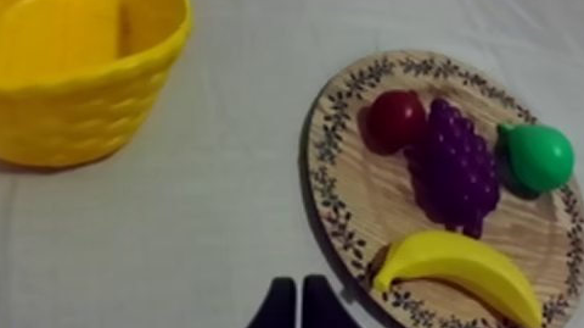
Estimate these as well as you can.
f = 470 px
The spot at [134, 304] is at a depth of 29.5 centimetres.
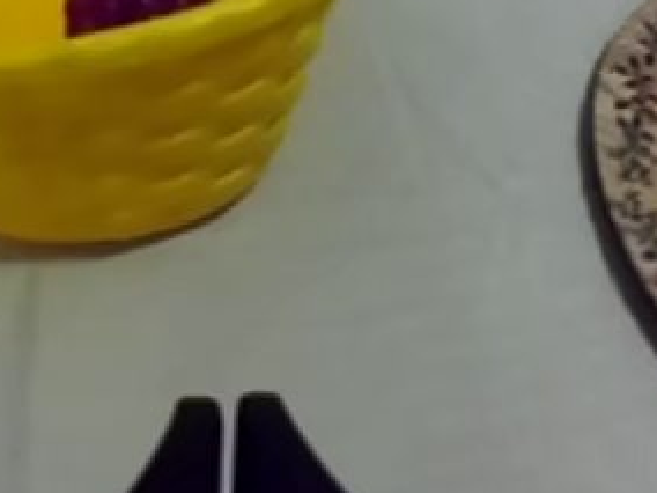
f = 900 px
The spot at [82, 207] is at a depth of 31.4 centimetres.
